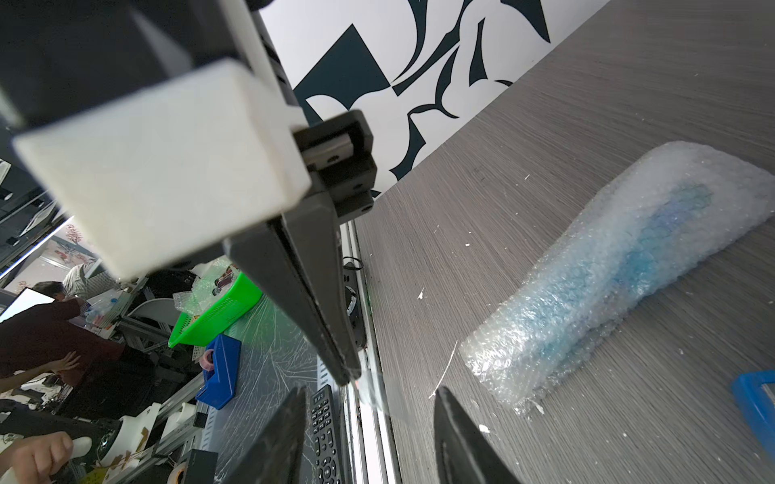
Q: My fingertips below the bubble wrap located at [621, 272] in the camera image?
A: yes
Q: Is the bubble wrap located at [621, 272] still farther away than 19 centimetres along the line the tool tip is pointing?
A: no
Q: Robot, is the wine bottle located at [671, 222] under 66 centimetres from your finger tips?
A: yes
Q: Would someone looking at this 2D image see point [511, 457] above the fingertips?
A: no
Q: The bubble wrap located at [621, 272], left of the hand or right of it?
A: right
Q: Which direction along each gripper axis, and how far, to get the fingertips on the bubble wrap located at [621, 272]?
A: 21.6 centimetres to the right, 4.0 centimetres down, 14.2 centimetres forward
